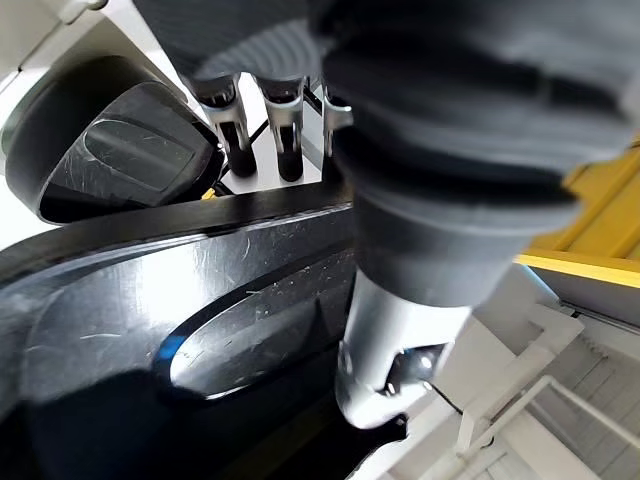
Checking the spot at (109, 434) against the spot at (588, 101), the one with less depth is the spot at (588, 101).
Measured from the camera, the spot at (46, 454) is 0.13 m away.
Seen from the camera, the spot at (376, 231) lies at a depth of 0.06 m.
